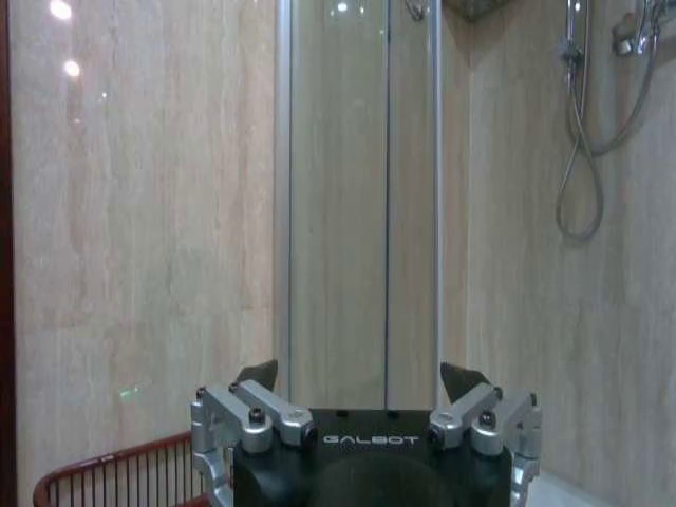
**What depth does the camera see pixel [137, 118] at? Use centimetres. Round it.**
Around 71 cm.

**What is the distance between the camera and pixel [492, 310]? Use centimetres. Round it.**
It's 129 cm away.

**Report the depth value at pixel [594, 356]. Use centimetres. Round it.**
The camera is 104 cm from pixel [594, 356].

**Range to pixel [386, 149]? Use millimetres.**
Depth: 604 mm.

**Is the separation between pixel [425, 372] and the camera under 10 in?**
no

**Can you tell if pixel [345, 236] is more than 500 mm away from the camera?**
yes

